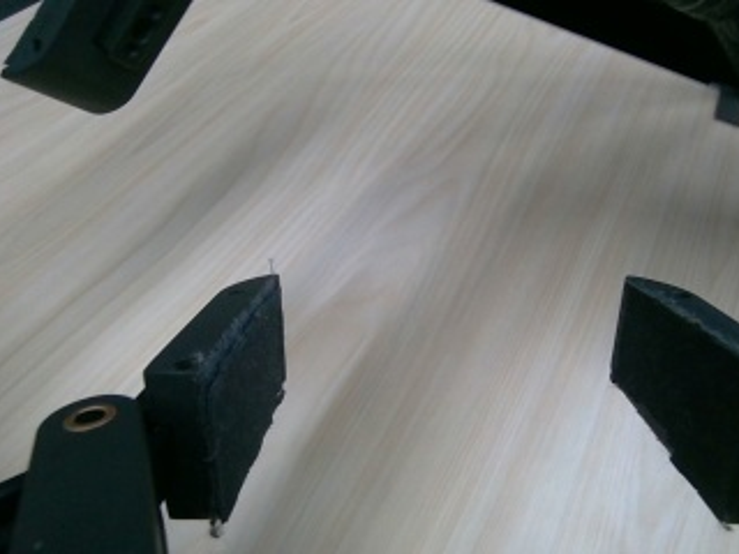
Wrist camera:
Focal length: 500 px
The range from the camera to the spot at (x=255, y=379) is 83 mm.
When the spot at (x=566, y=275) and the spot at (x=208, y=128) are compared by camera distance, the farther is the spot at (x=208, y=128).
Looking through the camera, the spot at (x=474, y=102) is about 372 mm away.
The depth of the spot at (x=294, y=354) is 262 mm.
In this image, the depth of the spot at (x=86, y=250) is roughly 292 mm.
The spot at (x=262, y=65) has a depth from the camera of 386 mm.
The Euclidean distance from the spot at (x=474, y=102) to the spot at (x=294, y=354) measures 235 mm.
A straight line from the spot at (x=262, y=65) to the spot at (x=255, y=379) would be 357 mm long.
